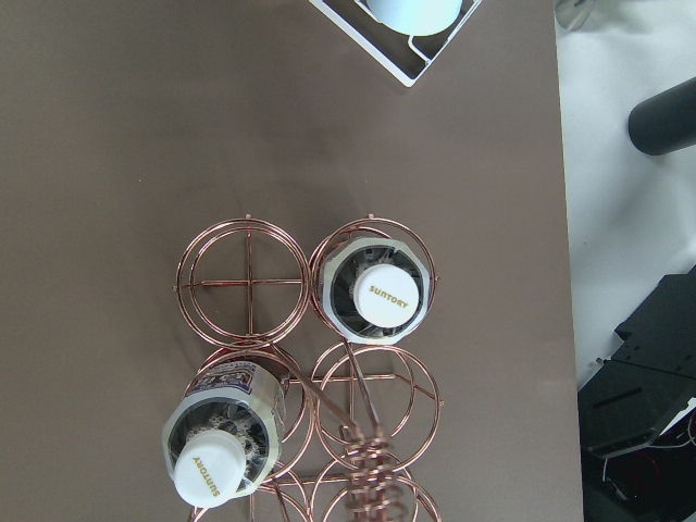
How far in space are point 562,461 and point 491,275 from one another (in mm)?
192

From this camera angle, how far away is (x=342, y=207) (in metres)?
0.46

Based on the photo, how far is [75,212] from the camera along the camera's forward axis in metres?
0.42

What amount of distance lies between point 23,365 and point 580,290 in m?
0.58

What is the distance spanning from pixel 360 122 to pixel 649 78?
1.349 feet

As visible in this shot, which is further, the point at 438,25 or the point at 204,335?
the point at 204,335

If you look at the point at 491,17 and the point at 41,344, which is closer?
the point at 41,344

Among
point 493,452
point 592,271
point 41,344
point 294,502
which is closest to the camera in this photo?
point 41,344

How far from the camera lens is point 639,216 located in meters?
0.62

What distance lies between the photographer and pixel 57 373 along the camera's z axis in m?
0.42

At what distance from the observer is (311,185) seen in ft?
1.49

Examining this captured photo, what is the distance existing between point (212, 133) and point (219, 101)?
0.03 m

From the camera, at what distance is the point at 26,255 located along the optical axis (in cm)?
41.5

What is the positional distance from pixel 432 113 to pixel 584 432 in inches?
13.89

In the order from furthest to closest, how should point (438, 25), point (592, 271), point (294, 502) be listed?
point (592, 271)
point (294, 502)
point (438, 25)

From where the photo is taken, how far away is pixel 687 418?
0.53 meters

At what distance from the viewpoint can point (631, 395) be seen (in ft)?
1.65

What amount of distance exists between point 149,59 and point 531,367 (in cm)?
44.4

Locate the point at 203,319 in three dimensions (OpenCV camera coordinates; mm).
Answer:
(-124, 48, 436)

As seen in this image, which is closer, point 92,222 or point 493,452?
point 92,222

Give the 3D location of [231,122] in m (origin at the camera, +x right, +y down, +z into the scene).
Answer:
(-0.103, -0.125, 0.445)

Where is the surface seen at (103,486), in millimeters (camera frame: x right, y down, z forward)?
(-204, 186, 420)

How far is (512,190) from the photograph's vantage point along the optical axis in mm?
486
